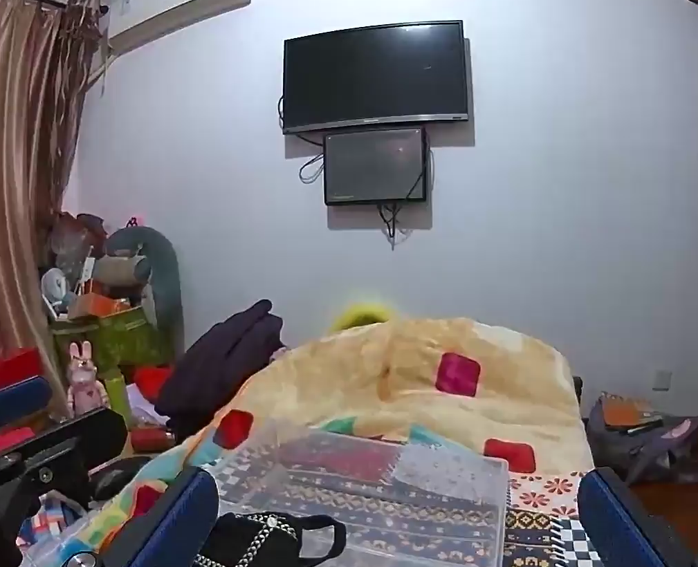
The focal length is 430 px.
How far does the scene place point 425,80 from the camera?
148.6 cm

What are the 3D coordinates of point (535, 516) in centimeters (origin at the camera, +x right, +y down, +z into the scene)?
(19.0, 23.6, 36.2)

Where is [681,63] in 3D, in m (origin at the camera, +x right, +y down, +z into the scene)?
(1.344, -1.037, 1.239)

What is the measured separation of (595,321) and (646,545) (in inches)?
67.61

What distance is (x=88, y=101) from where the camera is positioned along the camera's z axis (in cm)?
201.4

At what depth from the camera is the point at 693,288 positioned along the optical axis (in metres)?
1.36

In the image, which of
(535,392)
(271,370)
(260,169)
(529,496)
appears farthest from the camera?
(260,169)

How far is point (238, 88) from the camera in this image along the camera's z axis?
69.58 inches

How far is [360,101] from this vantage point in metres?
1.56

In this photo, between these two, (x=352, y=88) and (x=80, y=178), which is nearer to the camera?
(x=352, y=88)

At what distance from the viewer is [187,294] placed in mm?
1966

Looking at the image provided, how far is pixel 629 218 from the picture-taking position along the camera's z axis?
141.7 cm

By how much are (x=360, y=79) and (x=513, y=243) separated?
0.87 meters

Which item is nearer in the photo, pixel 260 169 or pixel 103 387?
pixel 103 387

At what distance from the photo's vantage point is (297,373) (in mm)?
932

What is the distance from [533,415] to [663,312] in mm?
1169

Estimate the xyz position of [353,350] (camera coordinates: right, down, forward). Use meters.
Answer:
(0.008, 0.144, 0.919)

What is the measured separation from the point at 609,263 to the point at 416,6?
1.32 m

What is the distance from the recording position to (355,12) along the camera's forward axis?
5.222 ft

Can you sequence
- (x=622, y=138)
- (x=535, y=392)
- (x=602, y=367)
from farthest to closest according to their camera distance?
1. (x=602, y=367)
2. (x=622, y=138)
3. (x=535, y=392)

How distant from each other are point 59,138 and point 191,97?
81.4 cm

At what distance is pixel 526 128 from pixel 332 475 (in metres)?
1.49

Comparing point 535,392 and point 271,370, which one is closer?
point 535,392
